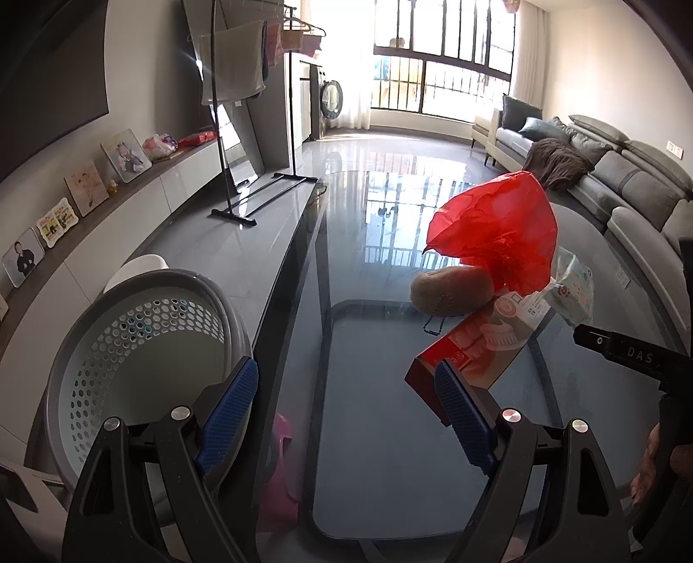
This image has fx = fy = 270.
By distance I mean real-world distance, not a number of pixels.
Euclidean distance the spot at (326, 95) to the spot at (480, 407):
301.9 cm.
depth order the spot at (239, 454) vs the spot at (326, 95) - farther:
The spot at (326, 95).
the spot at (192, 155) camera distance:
96.0 cm.
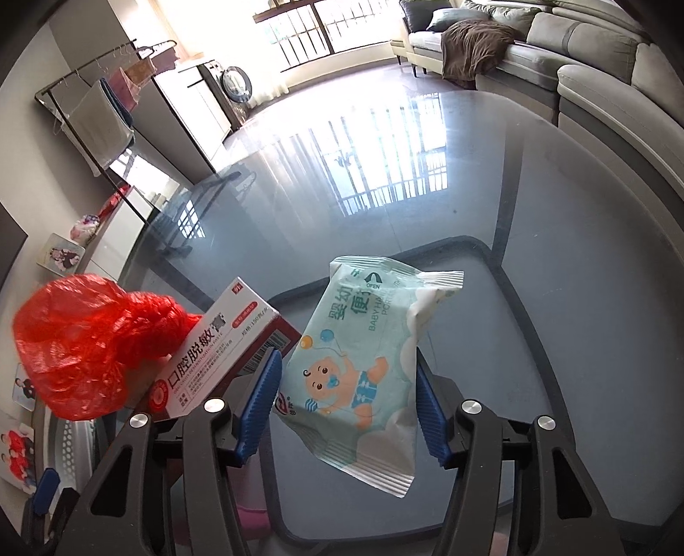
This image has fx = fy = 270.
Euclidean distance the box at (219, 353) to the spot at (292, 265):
10.2 cm.
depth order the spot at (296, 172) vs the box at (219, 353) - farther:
The spot at (296, 172).
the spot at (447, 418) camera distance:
6.9 cm.
